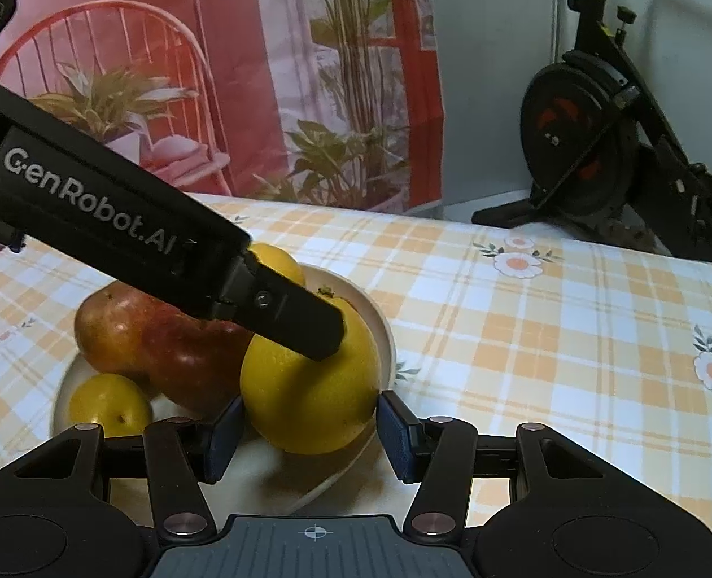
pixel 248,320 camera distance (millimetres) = 105
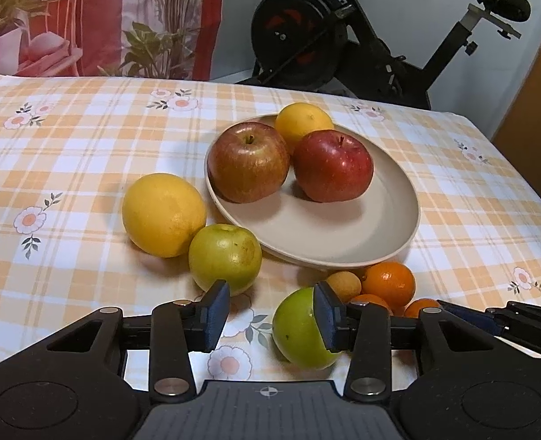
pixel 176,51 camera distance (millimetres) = 830
